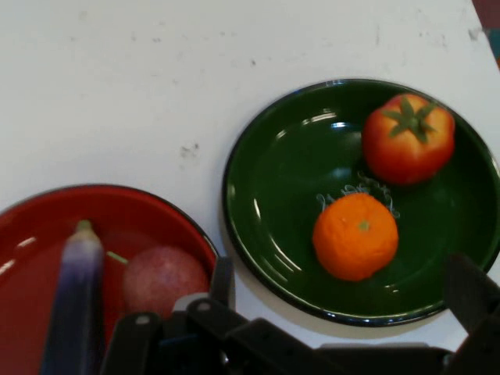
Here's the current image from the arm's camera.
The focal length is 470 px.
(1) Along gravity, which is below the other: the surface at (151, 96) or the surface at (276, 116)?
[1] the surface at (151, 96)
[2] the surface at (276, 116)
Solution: [1] the surface at (151, 96)
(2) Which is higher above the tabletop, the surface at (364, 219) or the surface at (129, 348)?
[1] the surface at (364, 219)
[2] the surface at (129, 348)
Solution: [2] the surface at (129, 348)
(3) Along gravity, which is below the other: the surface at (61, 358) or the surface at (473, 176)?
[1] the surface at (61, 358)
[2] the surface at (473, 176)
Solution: [2] the surface at (473, 176)
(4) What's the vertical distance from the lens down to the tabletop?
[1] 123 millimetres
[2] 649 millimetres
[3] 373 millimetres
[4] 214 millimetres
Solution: [3] 373 millimetres
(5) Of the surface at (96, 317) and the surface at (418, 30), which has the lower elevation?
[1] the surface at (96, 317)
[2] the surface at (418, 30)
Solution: [2] the surface at (418, 30)
